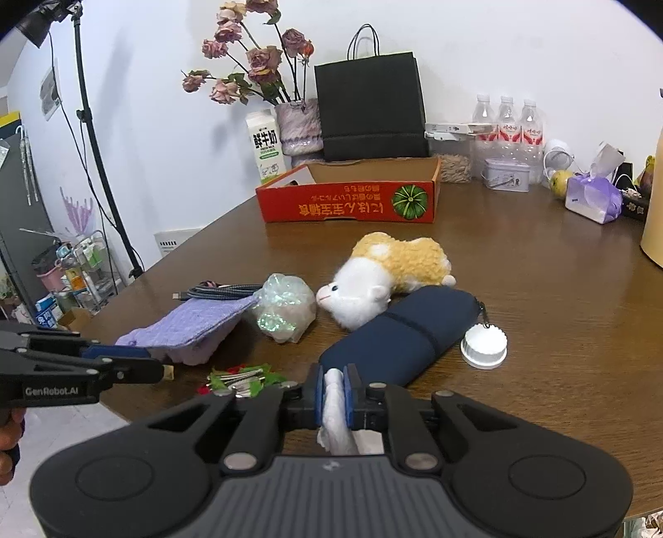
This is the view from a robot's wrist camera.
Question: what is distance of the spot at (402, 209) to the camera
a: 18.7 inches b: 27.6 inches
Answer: a: 18.7 inches

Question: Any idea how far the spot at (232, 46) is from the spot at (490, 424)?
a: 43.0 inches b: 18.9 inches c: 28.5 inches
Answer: a: 43.0 inches

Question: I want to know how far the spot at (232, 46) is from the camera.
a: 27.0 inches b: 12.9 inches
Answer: a: 27.0 inches

